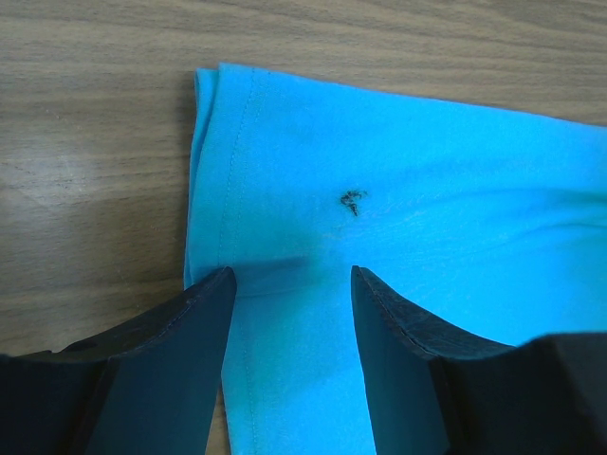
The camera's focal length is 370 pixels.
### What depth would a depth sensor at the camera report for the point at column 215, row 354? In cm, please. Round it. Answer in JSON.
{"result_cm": 12}

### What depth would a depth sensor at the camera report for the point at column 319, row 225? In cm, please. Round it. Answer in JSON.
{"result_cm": 16}

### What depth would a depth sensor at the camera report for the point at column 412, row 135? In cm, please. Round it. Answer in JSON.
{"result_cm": 17}

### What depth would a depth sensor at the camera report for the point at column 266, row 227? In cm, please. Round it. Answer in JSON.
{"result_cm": 15}

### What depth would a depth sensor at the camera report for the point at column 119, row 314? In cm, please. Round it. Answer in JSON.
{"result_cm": 14}

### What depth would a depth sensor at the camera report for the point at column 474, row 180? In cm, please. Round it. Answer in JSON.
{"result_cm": 19}

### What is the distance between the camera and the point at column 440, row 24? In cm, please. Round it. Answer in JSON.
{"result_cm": 18}

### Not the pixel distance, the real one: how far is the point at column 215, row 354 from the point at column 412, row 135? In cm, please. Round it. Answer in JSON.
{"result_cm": 13}

